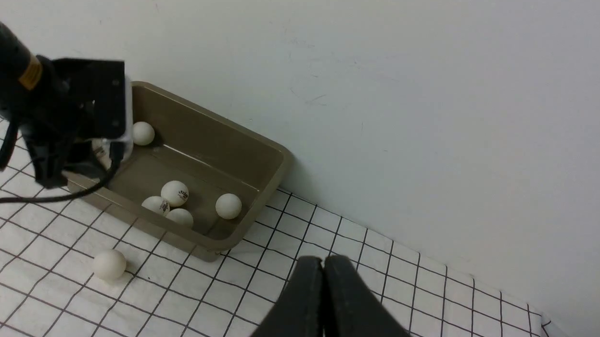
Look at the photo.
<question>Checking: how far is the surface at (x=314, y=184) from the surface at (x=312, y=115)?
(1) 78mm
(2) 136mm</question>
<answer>(2)</answer>
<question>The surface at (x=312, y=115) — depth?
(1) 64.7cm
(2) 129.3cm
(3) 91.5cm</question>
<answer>(1)</answer>
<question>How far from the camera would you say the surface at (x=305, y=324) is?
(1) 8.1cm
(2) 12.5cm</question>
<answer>(1)</answer>
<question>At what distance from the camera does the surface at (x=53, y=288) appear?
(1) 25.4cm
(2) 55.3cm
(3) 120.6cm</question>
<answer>(2)</answer>
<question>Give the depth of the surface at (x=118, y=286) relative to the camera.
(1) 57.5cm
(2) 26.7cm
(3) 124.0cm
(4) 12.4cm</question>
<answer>(1)</answer>
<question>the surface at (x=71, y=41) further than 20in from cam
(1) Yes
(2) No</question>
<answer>(1)</answer>
